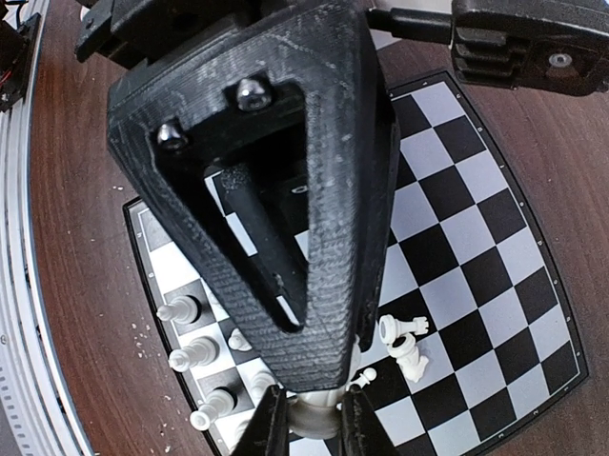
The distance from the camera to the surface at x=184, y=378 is 7.7in.
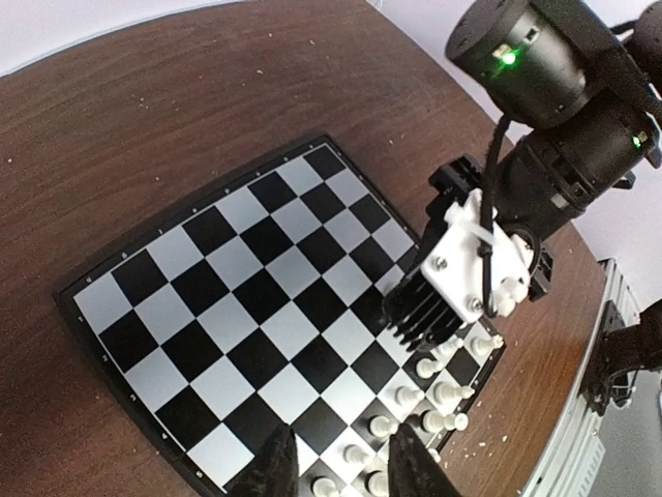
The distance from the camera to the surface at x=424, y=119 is 17.0in.
